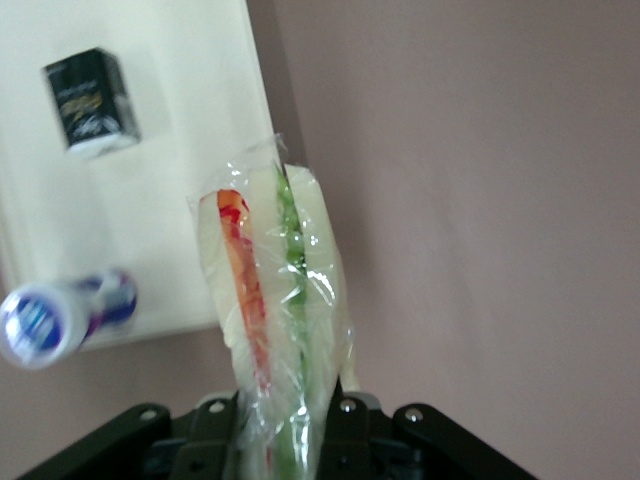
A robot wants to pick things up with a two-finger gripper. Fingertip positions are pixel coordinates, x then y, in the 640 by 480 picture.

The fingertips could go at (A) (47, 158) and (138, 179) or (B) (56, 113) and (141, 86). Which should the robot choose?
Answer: B

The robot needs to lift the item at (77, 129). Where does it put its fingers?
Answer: [[106, 46], [135, 150]]

